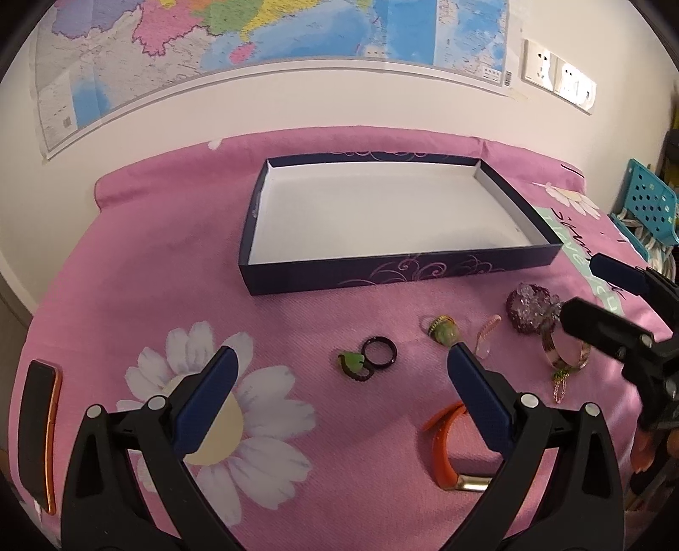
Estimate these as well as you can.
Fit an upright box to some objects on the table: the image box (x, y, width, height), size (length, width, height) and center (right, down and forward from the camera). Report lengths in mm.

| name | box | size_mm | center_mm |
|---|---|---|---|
| green stone ring | [338, 351, 37, 31] | [23, 15, 16] | [10, 52, 142] |

